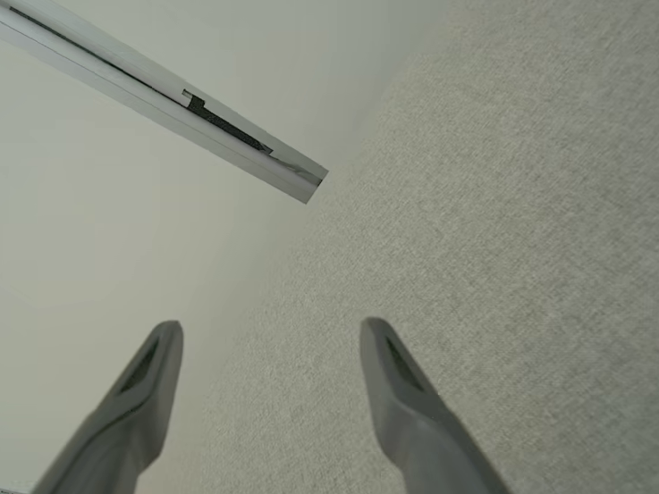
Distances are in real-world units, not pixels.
need distance the spot at pixel (464, 454) to the spot at pixel (448, 487)
Reply in plain English. Approximately 0.6 cm.
Tell me the distance from the viewpoint to the spot at pixel (359, 16). Reply in plain English. Maybe 64.6 cm.
What's nearer the camera in this picture, the spot at pixel (247, 229) or the spot at pixel (448, 487)? Reply in plain English. The nearer one is the spot at pixel (448, 487).
does the camera sit more than 5 cm from the spot at pixel (464, 454)
Reply YES or NO. YES
How far from the camera would you say the spot at pixel (195, 16) is? Reply in plain English. 59.9 cm.
Distance from camera: which is greater, the spot at pixel (544, 314) or the spot at pixel (117, 4)? Reply in plain English. That would be the spot at pixel (117, 4).
